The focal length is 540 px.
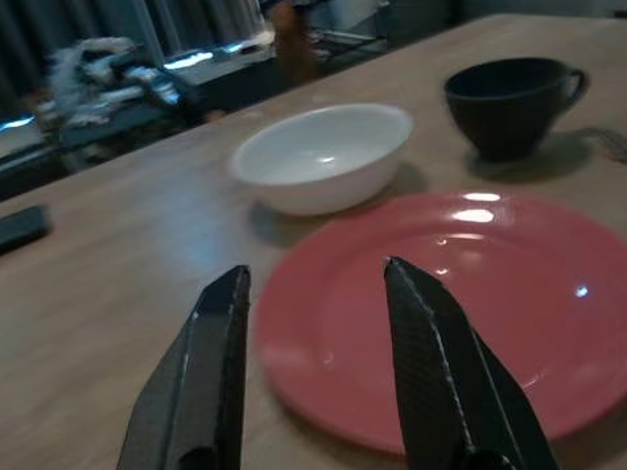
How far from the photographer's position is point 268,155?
1.735ft

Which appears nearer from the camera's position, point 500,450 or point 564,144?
point 500,450

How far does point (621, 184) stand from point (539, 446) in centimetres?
38.5

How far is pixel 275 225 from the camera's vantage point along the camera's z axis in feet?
1.565

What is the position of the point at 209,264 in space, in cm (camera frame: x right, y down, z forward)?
(-8.4, 2.4, 44.4)

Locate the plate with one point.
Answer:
[469,312]

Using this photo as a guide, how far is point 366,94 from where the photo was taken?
72.6 centimetres

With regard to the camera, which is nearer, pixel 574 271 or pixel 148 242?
pixel 574 271

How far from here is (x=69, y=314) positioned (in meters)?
0.434

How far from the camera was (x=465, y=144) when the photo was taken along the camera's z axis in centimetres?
51.8

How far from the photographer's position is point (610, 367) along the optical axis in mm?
256

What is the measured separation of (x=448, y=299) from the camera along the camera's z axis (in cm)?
9.1

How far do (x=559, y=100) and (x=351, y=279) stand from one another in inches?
8.33

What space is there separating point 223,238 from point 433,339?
406 mm

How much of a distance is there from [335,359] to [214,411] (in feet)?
0.790

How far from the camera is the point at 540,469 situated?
6.8 centimetres

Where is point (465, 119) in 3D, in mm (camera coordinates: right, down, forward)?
(121, -92, 445)

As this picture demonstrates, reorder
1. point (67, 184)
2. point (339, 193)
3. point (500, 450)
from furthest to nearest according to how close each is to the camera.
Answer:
1. point (67, 184)
2. point (339, 193)
3. point (500, 450)
